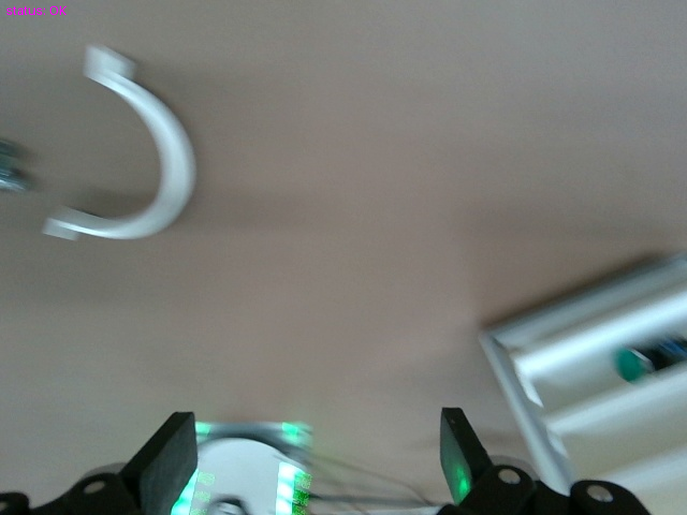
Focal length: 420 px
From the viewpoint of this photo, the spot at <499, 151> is 17 inches away.
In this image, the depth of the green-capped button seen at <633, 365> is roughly 18 inches.
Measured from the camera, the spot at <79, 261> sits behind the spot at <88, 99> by 3 inches.
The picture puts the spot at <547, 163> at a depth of 17 inches.
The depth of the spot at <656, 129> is 17 inches.
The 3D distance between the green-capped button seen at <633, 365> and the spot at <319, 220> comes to 15 inches.
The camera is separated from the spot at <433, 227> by 18 inches.
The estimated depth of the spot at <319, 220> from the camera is 18 inches.
